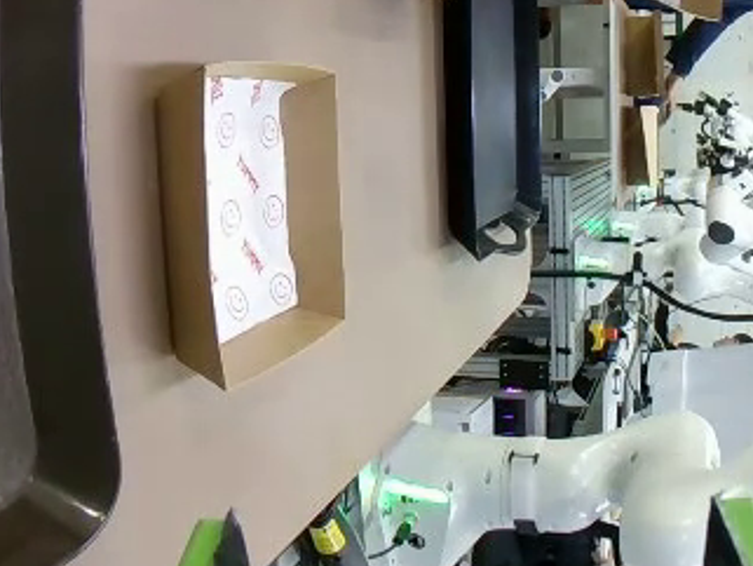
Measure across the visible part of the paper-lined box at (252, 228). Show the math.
Real size ~ 15.7 cm
Edges: (244, 61), (259, 373)
Size in the image = sqrt((259 - 244)**2 + (373 - 61)**2) = 312 px
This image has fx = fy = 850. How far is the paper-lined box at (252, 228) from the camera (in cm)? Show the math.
Distance from the camera = focal length * real size / size in the image = 850 * 15.7 / 312 = 42.8 cm
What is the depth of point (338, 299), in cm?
48.5
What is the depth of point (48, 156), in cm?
26.3
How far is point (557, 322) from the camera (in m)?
2.449
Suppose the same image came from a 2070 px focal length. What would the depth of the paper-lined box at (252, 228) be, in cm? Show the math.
Distance from the camera = focal length * real size / size in the image = 2070 * 15.7 / 312 = 104.2 cm
